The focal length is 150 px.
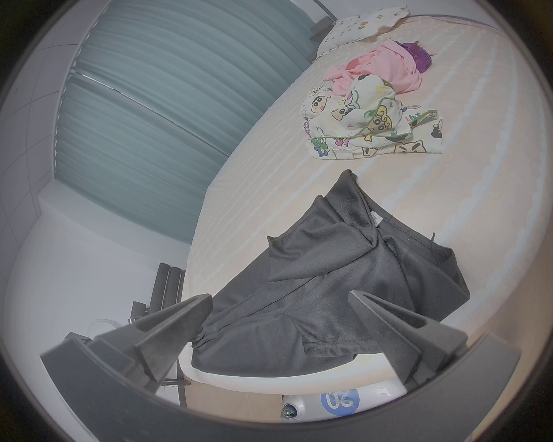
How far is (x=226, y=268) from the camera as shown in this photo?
0.411 m

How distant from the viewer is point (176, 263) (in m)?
1.951

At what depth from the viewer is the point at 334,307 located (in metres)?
0.148

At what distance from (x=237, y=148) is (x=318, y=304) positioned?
1282mm

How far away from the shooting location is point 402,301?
0.102m

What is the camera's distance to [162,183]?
5.034 ft

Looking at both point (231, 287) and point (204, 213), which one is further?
point (204, 213)

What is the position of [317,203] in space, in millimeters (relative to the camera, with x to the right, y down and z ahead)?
(66, -29, 231)

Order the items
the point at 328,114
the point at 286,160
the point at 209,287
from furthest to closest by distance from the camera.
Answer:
the point at 209,287 > the point at 286,160 > the point at 328,114

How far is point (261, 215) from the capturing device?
15.22 inches

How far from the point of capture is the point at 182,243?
222.1cm

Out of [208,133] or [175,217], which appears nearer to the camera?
[208,133]

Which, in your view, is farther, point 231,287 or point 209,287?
point 209,287

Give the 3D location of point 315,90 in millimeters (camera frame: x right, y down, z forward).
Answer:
(99, -332, 296)

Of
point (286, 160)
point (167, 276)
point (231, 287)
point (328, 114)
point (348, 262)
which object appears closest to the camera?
point (348, 262)

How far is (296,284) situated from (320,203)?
12.8cm

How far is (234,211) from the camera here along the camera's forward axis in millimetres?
544

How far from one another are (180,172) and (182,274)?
1.436 metres

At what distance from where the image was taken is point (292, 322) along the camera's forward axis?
0.588ft

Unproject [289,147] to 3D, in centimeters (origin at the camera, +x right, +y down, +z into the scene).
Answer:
(4.2, -22.7, 43.1)

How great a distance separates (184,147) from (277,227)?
164.4 cm

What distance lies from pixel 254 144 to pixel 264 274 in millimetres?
747

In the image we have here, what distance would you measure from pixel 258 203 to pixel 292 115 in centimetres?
42.8
